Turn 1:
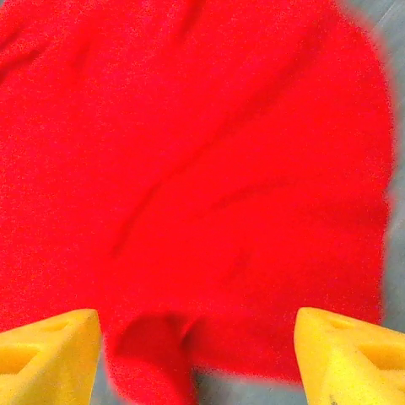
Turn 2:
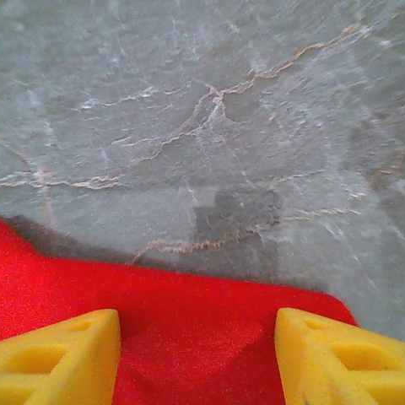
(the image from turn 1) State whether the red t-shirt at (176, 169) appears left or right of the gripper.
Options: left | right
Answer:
left
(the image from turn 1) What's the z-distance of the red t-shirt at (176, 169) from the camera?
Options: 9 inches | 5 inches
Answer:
9 inches
